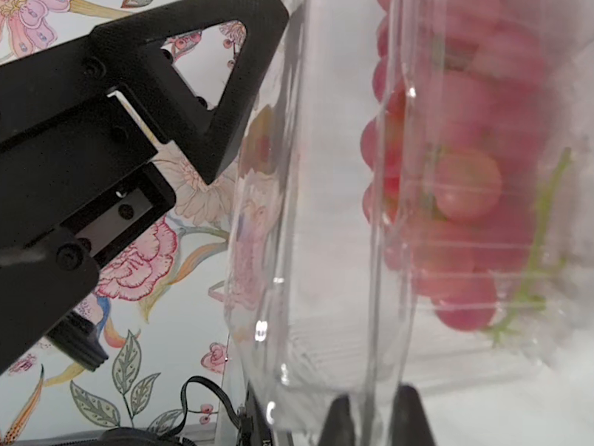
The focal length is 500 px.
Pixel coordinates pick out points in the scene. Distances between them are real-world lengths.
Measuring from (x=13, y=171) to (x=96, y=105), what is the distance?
0.116ft

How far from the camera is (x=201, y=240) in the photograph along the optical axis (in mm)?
683

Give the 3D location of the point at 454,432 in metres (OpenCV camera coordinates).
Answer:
(0.053, 0.063, 0.168)

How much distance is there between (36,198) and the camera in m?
0.158

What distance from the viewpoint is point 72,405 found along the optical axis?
0.739 meters

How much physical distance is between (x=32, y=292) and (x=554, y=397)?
0.133 m

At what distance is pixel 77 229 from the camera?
16.9cm

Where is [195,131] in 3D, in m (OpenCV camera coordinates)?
(-0.034, -0.031, 0.177)

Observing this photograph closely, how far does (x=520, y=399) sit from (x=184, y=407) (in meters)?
0.693

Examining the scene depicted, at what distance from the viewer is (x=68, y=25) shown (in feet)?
1.808

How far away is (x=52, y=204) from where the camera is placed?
16.0 centimetres

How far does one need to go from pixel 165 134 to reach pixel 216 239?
0.507 metres

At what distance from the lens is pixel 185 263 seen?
692 mm

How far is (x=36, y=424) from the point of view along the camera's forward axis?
738 millimetres

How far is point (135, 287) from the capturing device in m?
0.692

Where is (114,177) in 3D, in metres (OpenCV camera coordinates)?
(-0.060, -0.016, 0.177)

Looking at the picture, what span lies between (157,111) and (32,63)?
1.52 inches
